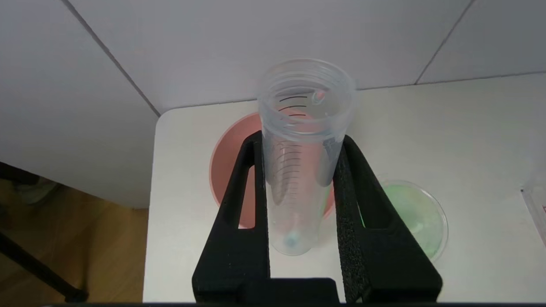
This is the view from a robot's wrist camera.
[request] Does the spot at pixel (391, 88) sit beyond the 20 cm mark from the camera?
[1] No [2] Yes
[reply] [2] Yes
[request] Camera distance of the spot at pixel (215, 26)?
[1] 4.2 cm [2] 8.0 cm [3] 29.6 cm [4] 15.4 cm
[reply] [3] 29.6 cm
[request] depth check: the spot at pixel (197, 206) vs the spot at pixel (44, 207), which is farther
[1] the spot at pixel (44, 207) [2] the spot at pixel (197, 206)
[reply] [1] the spot at pixel (44, 207)
